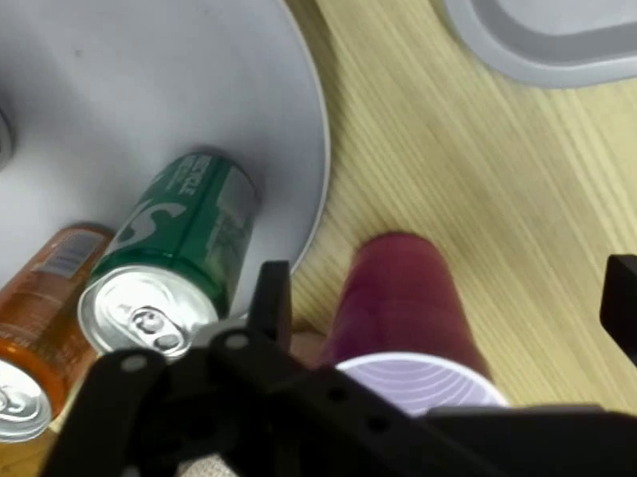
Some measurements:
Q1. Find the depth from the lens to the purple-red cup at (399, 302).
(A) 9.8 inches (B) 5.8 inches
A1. A

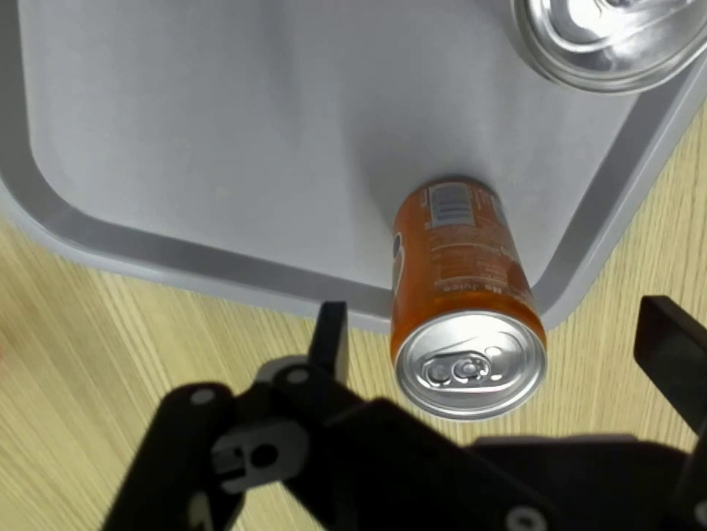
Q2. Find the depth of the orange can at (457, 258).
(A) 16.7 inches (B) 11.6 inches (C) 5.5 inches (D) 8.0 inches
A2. D

